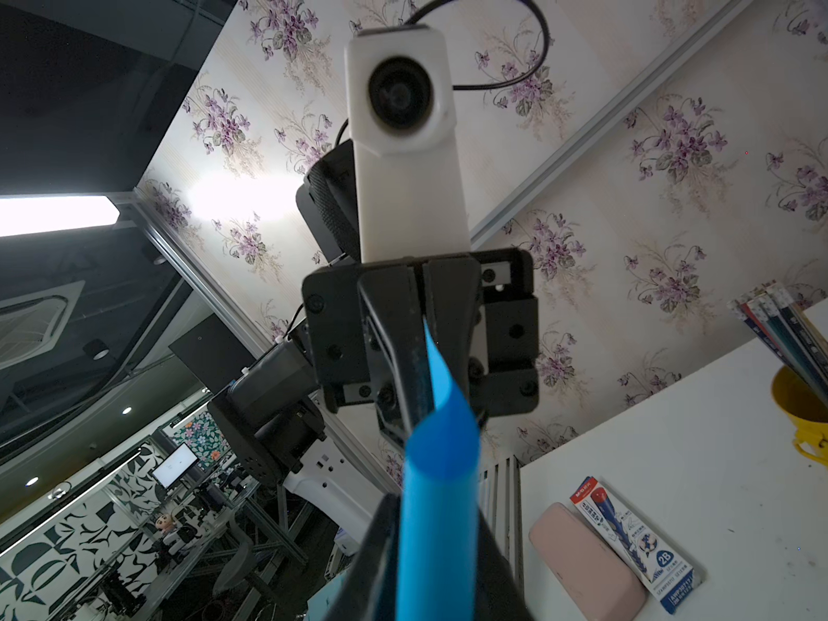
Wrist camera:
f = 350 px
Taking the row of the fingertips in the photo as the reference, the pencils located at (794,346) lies above it.
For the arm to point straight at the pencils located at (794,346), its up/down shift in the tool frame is 7.6 cm down.
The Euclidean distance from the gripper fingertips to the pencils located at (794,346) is 39.0 cm.
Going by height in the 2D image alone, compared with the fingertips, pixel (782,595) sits lower.
